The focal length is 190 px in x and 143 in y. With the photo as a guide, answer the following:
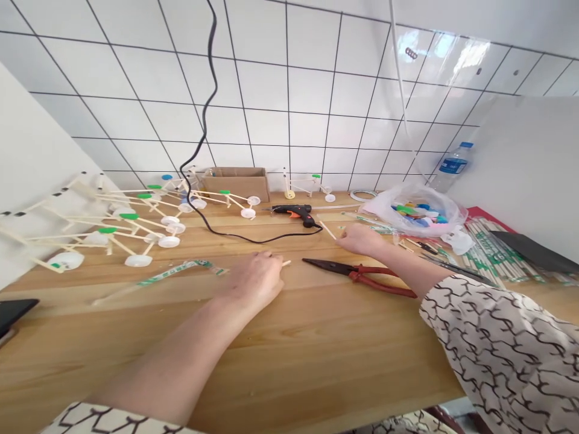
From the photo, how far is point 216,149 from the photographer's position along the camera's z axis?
1.758ft

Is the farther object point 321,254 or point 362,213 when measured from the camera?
point 362,213

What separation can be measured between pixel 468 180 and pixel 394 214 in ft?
1.187

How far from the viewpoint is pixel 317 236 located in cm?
44.6

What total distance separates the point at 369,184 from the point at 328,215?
0.859 feet

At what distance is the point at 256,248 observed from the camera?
400 mm

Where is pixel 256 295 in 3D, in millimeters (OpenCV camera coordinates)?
(-40, 132, 250)

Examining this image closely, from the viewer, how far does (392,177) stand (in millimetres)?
617

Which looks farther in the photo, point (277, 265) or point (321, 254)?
point (321, 254)

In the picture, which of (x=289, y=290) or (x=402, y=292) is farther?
(x=289, y=290)

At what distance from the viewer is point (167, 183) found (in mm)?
570

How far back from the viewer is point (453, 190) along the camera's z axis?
0.539 metres

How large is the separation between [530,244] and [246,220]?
0.671 meters

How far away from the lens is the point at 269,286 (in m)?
0.261

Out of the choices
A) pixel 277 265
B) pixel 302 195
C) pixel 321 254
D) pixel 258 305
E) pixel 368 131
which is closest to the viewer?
pixel 258 305

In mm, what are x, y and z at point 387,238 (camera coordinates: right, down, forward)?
(232, 68, 413)

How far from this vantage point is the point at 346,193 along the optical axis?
0.612 meters

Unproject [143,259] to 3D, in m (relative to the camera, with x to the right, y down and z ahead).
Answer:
(-0.241, 0.095, 0.370)

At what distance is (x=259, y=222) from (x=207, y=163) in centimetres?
26.8

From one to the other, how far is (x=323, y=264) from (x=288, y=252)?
3.25 inches

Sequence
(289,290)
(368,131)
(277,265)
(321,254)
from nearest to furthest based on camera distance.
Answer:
1. (277,265)
2. (289,290)
3. (321,254)
4. (368,131)

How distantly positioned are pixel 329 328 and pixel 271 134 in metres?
0.551

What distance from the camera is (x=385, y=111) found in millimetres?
452
